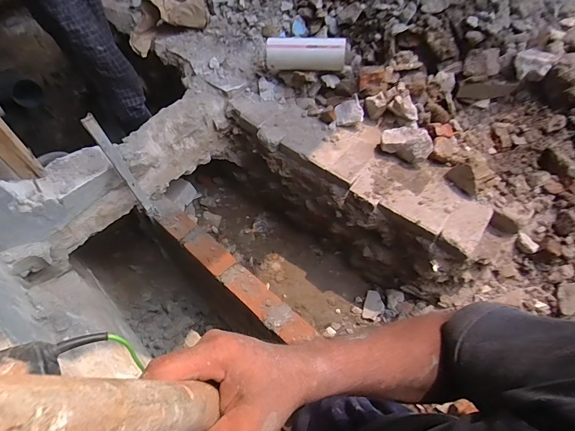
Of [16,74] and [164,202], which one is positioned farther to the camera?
[16,74]

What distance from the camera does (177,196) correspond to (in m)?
1.604

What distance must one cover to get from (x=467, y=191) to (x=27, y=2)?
1708mm

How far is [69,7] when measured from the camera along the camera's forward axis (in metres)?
1.190

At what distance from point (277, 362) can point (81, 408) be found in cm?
16.2

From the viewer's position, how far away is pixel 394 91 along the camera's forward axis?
1.334 m

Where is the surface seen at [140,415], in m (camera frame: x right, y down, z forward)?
(-0.060, 0.082, 0.137)

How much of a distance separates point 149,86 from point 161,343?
133.9cm

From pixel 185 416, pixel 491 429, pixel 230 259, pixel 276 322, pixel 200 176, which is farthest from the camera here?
pixel 200 176

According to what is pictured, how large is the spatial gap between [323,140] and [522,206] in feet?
2.395

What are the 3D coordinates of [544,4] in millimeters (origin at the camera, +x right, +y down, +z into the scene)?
(1040, -856, 1360)

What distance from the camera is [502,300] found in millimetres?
1178

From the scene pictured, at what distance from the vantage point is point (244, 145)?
4.777 ft

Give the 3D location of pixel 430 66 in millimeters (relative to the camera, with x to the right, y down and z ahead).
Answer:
(587, -614, 1382)

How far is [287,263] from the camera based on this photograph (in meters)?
1.509

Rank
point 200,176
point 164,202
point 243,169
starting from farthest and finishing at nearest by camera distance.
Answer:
point 200,176 → point 243,169 → point 164,202

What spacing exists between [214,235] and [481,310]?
1.403 metres

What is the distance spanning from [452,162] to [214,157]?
3.209 feet

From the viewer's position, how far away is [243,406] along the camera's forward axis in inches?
8.92

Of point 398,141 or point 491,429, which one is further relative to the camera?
point 398,141

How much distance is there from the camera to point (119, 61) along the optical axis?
1393 mm

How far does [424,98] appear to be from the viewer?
4.290 feet
